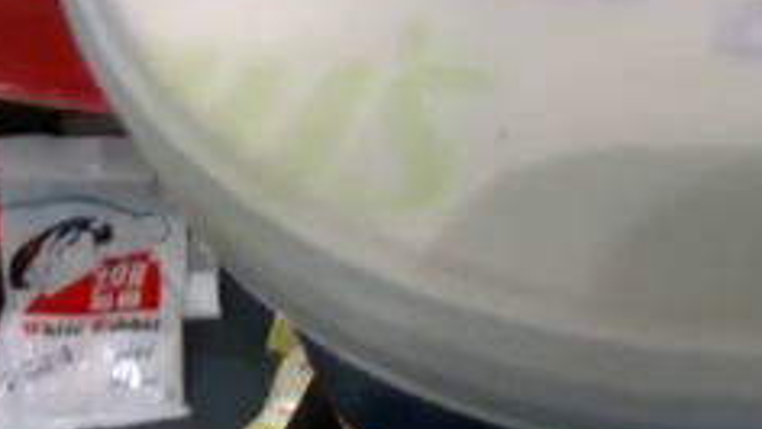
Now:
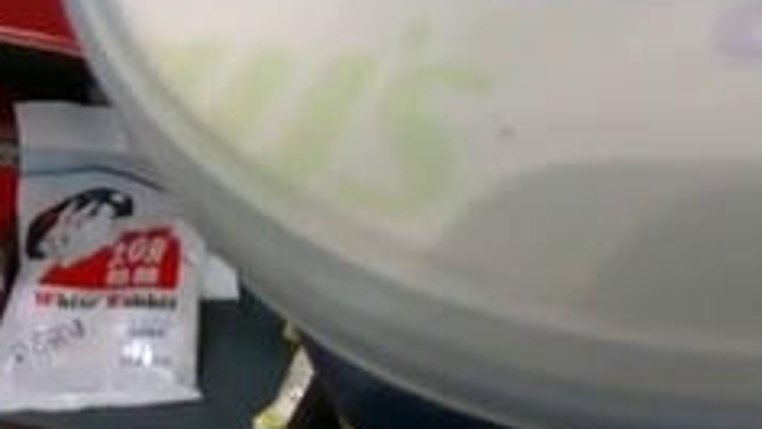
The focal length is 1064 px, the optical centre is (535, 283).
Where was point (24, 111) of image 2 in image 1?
out of view
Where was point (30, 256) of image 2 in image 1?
[15, 287]
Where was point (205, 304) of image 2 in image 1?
[187, 324]
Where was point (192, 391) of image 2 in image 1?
[180, 409]
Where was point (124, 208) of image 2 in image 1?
[103, 234]
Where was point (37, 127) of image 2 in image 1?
[13, 160]
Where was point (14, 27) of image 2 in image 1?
out of view
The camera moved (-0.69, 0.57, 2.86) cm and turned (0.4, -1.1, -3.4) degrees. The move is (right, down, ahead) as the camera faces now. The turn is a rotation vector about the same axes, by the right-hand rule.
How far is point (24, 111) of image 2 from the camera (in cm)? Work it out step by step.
Match in image 1: out of view, so can't triangulate
Estimated depth: about 73.2 cm
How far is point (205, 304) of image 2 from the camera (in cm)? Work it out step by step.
Match in image 1: (187, 324)
Lens distortion: small
Corrected for the turn = (187, 324) rotated by (-0.4, 1.1, 3.4) degrees = (207, 311)
Parallax in y = 311 - 304 = 7 px, too small to triangulate
Estimated depth: about 72.8 cm
